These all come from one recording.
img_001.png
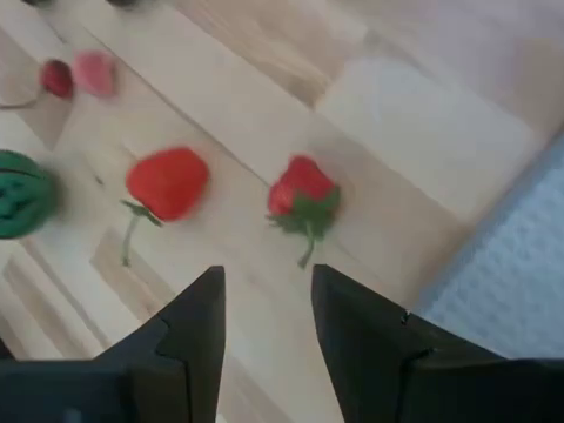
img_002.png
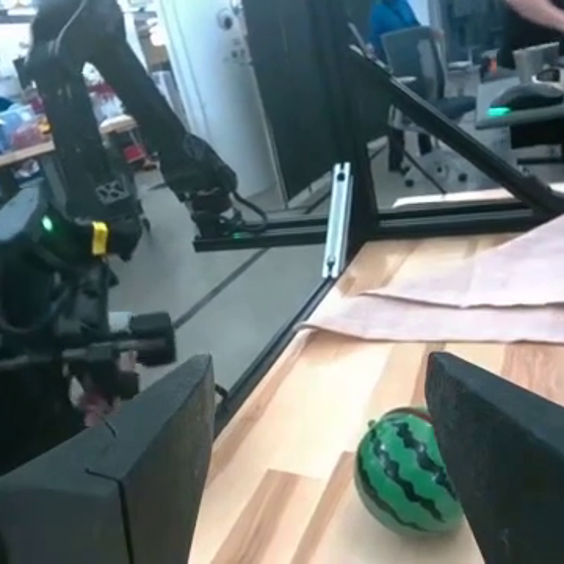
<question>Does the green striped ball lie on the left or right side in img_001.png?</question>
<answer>Left</answer>
